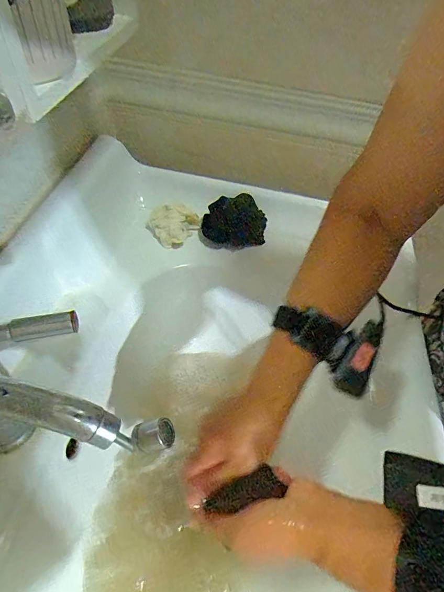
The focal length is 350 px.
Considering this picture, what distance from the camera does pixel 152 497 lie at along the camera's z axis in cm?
41.0

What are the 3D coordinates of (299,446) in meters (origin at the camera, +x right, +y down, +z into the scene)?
(0.095, 0.183, 0.428)

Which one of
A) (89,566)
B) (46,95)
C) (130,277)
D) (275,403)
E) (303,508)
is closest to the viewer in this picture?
(46,95)

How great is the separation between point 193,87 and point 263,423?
0.468 meters

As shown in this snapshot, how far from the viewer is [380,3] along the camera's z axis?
41.2cm

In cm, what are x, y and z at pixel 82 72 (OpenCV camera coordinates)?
(-11.0, -17.7, 27.8)

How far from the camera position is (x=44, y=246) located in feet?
1.375

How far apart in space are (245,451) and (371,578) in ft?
0.389

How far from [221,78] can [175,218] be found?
0.205m

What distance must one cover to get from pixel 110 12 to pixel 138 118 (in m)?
0.234

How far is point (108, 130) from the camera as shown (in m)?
0.551

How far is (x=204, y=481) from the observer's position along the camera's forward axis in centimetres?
30.3

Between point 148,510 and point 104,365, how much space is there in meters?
0.173

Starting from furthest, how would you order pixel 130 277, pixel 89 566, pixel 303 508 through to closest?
pixel 130 277 → pixel 89 566 → pixel 303 508

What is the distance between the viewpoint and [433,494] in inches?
8.64

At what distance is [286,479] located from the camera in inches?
12.24

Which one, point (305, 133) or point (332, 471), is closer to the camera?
point (332, 471)

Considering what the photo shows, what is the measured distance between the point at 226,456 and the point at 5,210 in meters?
0.335

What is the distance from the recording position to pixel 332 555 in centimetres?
24.0

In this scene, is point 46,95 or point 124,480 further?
point 124,480

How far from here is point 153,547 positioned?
1.270ft

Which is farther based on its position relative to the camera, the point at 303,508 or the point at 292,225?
the point at 292,225

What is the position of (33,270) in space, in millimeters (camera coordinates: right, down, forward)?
(-214, -29, 400)
